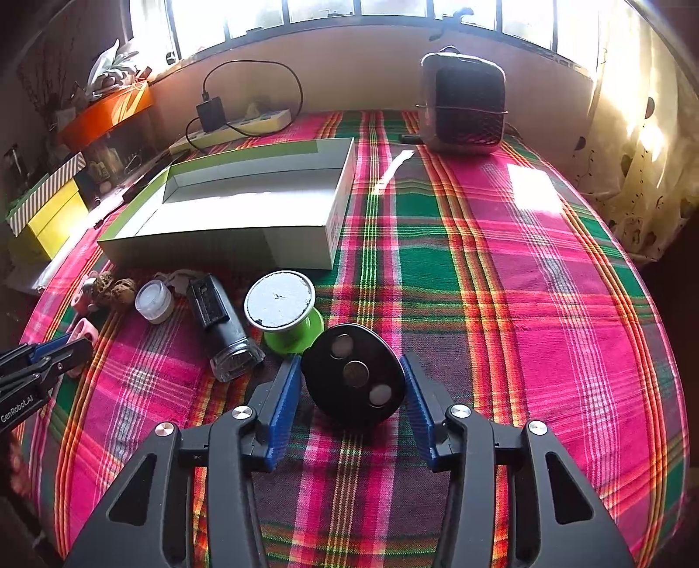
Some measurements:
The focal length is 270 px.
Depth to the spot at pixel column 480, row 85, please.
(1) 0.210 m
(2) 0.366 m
(1) 0.210 m
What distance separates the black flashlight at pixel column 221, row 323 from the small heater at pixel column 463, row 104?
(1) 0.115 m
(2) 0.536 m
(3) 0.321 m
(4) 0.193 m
(3) 0.321 m
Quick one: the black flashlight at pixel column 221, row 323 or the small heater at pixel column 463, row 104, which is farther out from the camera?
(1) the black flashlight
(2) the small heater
(2) the small heater
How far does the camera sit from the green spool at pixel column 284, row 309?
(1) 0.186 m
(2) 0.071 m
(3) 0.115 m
(3) 0.115 m
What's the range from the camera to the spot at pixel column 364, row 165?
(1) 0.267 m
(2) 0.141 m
(1) 0.267 m
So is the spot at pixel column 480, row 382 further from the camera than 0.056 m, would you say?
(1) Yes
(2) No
(1) Yes
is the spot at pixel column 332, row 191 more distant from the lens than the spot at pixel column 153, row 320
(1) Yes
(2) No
(1) Yes
